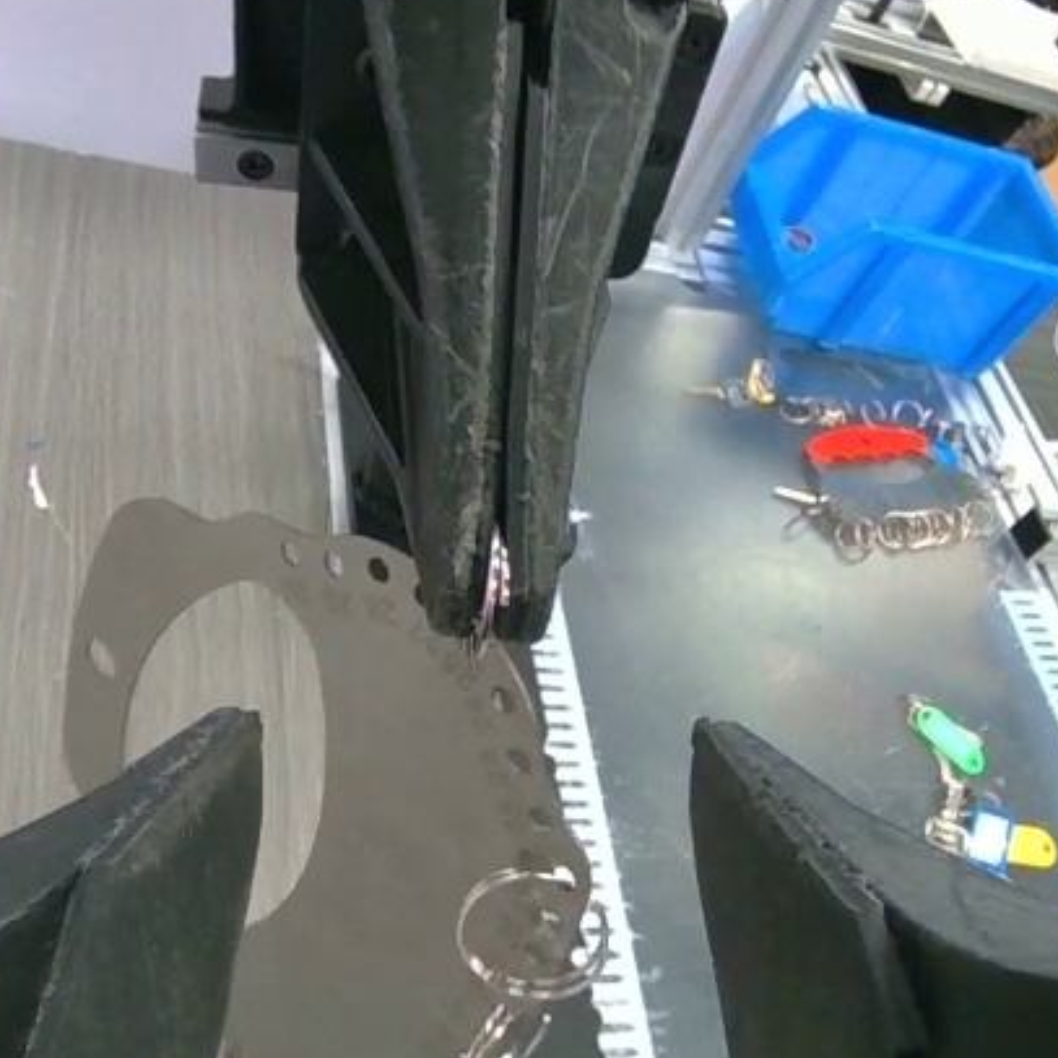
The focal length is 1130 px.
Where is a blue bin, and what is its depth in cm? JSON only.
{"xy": [851, 178], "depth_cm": 90.0}
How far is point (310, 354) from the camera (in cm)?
69.1
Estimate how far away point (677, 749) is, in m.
0.605
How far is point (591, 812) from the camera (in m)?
0.565
